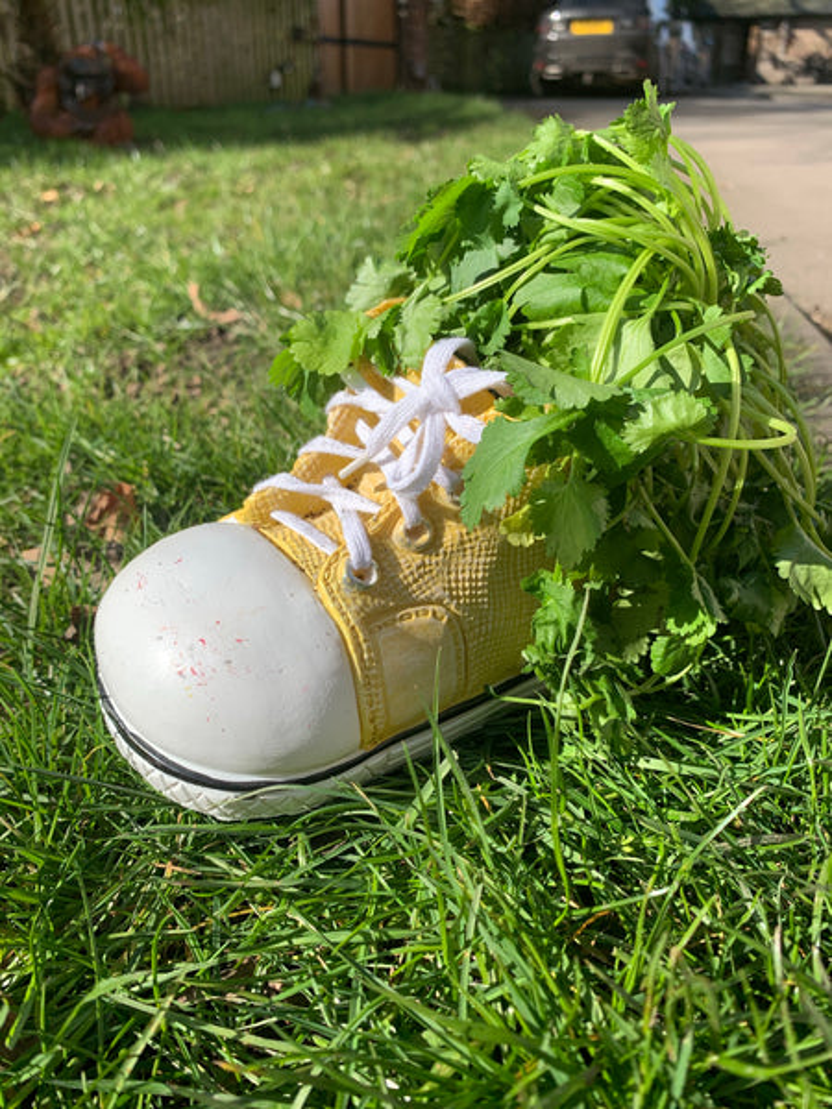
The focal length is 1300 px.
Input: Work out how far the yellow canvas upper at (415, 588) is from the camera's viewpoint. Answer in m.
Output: Approximately 0.518 metres.
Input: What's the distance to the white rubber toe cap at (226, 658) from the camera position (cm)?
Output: That's 48.4 centimetres.
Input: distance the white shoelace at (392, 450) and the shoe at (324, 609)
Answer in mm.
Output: Just about 84 millimetres.
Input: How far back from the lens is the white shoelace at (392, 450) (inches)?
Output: 21.7 inches or so.
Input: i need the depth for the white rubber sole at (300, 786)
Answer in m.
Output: Depth: 0.494 metres.
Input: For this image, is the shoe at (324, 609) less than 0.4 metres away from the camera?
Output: No.
